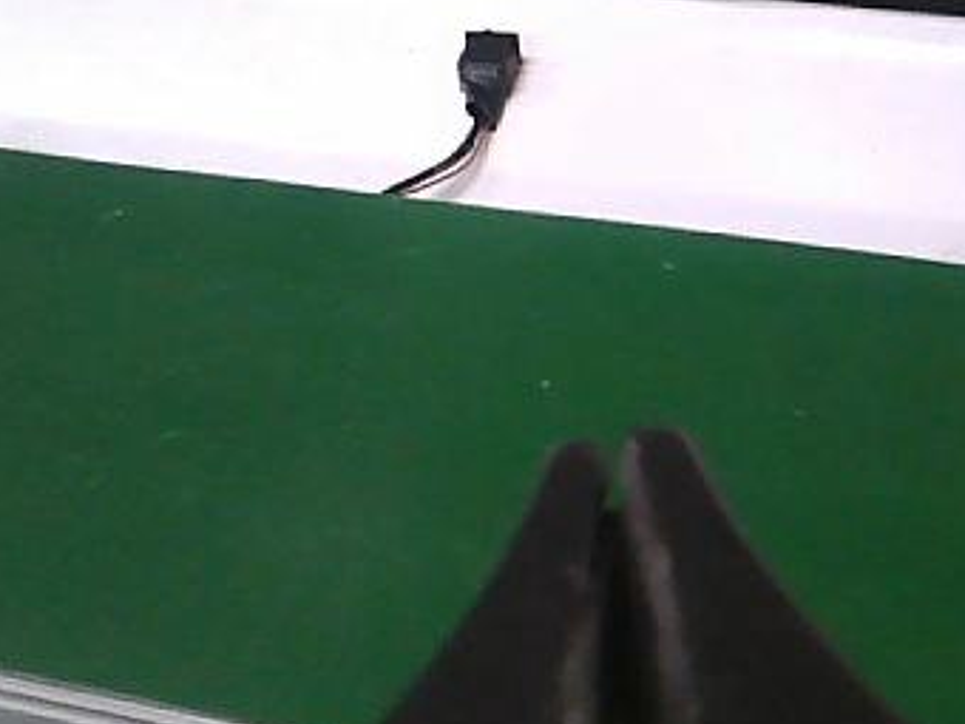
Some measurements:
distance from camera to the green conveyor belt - 348 mm
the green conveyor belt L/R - Left
